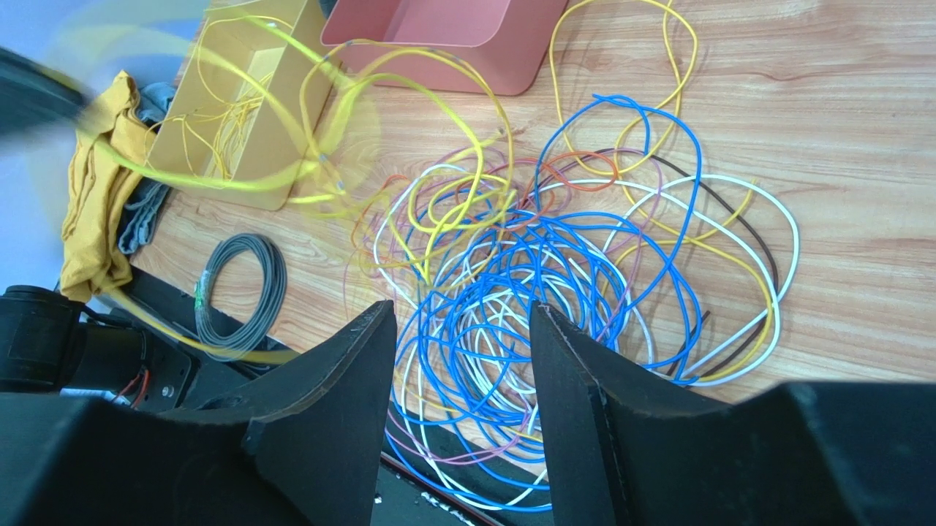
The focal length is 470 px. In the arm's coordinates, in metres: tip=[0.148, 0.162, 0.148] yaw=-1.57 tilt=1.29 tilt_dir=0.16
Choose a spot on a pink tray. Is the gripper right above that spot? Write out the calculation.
Pink tray: at (508, 52)
Going straight down, the gripper lands at: (586, 370)
Offset right in the picture: about -0.019 m
Offset up in the picture: about 0.200 m
Picture right, in the arm's axes = (cos(yaw), sin(yaw)) = (cos(-1.57), sin(-1.57)) = (0.001, -1.000)
Picture up, in the arm's axes = (-sin(yaw), cos(yaw)) = (1.000, 0.001)
Move = offset right * picture right + offset up * picture up = -0.019 * (0.001, -1.000) + 0.200 * (1.000, 0.001) = (0.200, 0.019) m
Goal = tip + move = (0.148, 0.162) + (0.200, 0.019) = (0.348, 0.181) m
Length of the move = sqrt(0.200^2 + 0.019^2) = 0.201 m
Lined up (within 0.02 m)? 0.201 >= 0.02, so no
